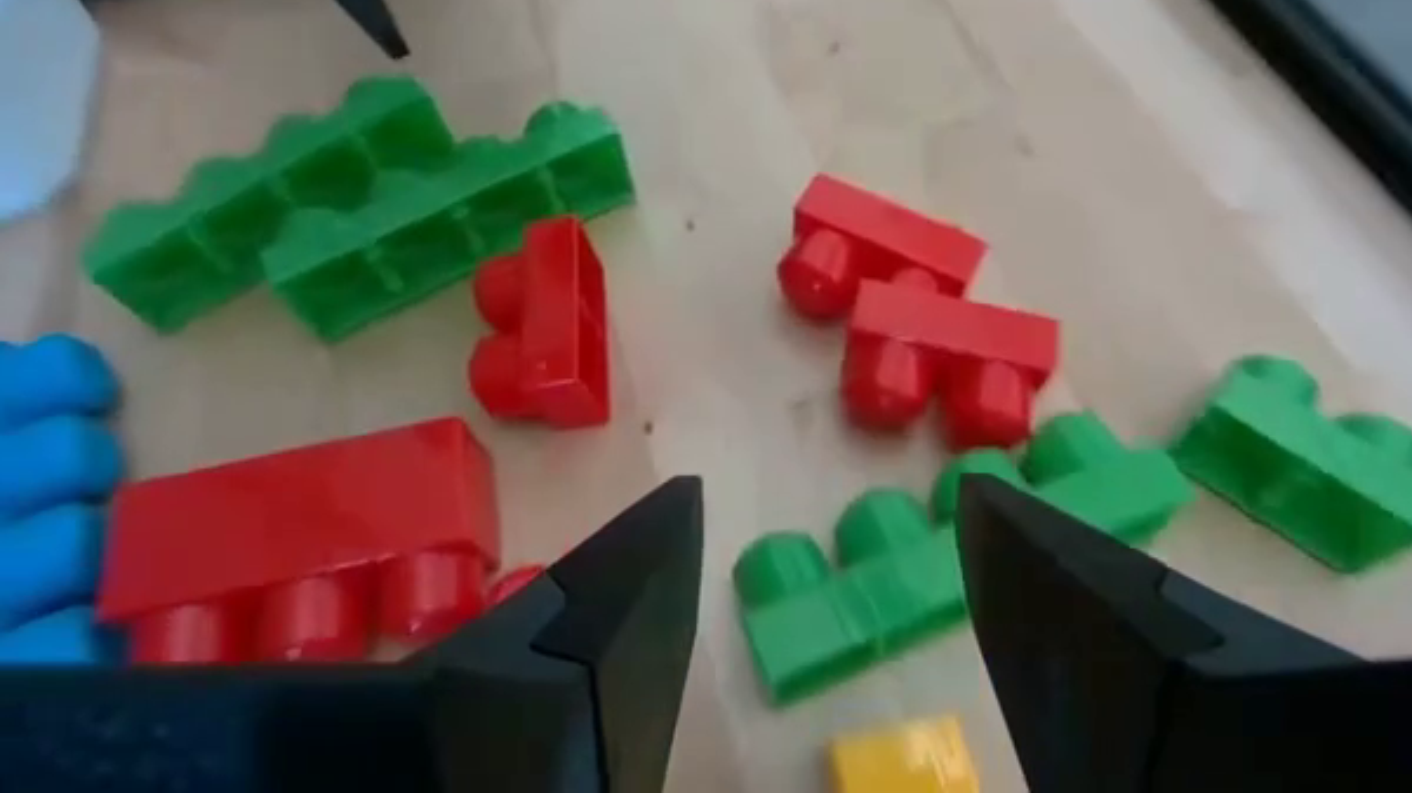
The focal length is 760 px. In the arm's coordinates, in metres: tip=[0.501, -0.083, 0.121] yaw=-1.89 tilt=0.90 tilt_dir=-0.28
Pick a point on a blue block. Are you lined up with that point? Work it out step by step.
Blue block: at (55, 370)
Where the gripper would land if lowered straight down: (818, 635)
Gap right in the picture: about -0.230 m
Gap up in the picture: about 0.077 m
Picture right, in the arm's axes = (cos(yaw), sin(yaw)) = (cos(-1.89), sin(-1.89)) = (-0.314, -0.949)
Picture up, in the arm's axes = (-sin(yaw), cos(yaw)) = (0.949, -0.314)
Move = gap right * picture right + gap up * picture up = -0.230 * (-0.314, -0.949) + 0.077 * (0.949, -0.314) = (0.145, 0.194) m
Goal = tip + move = (0.501, -0.083) + (0.145, 0.194) = (0.646, 0.111) m
Distance to move = sqrt(0.145^2 + 0.194^2) = 0.242 m
Lined up (within 0.02 m)? 0.242 >= 0.02, so no
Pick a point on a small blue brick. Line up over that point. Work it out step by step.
Small blue brick: at (55, 537)
Where the gripper would land if lowered straight down: (818, 635)
Gap right in the picture: about -0.207 m
Gap up in the picture: about 0.025 m
Picture right, in the arm's axes = (cos(yaw), sin(yaw)) = (cos(-1.89), sin(-1.89)) = (-0.314, -0.949)
Picture up, in the arm's axes = (-sin(yaw), cos(yaw)) = (0.949, -0.314)
Move = gap right * picture right + gap up * picture up = -0.207 * (-0.314, -0.949) + 0.025 * (0.949, -0.314) = (0.089, 0.189) m
Goal = tip + move = (0.501, -0.083) + (0.089, 0.189) = (0.590, 0.106) m
Distance to move = sqrt(0.089^2 + 0.189^2) = 0.209 m
Lined up already (within 0.02 m)? 0.209 >= 0.02, so no
